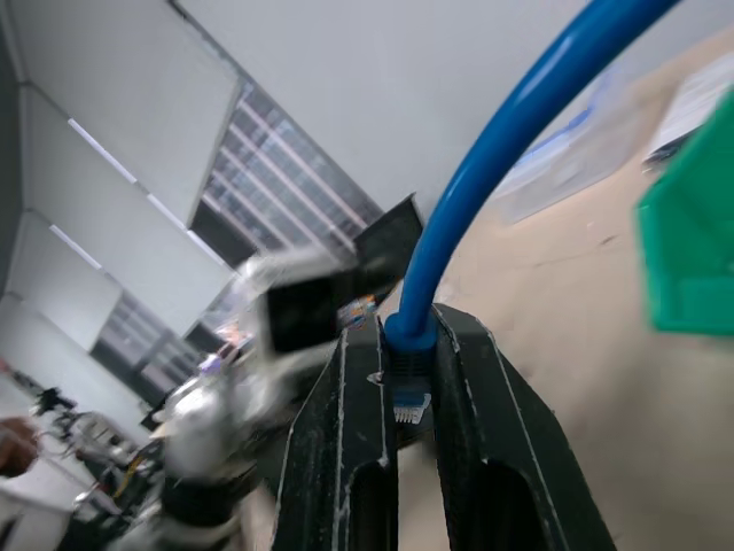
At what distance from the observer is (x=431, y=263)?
72 mm

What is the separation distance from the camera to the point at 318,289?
212 mm

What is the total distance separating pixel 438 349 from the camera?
0.081 metres

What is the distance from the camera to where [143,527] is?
0.335 meters

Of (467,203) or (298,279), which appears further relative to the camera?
(298,279)

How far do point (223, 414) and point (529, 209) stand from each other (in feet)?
1.392

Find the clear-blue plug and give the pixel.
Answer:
(401,398)

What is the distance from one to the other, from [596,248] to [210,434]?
321 mm

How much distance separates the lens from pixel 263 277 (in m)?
0.204

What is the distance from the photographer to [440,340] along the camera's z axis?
0.268ft

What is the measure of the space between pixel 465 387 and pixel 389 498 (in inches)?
0.74

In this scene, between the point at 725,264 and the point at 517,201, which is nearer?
the point at 725,264

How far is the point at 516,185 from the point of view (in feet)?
1.809

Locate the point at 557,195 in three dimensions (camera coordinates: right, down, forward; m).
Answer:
(0.226, -0.090, 0.514)

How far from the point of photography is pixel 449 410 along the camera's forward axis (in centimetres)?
7.0

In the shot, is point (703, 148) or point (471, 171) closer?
point (471, 171)

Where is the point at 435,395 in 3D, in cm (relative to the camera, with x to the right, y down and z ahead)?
(1.3, 2.1, 8.0)
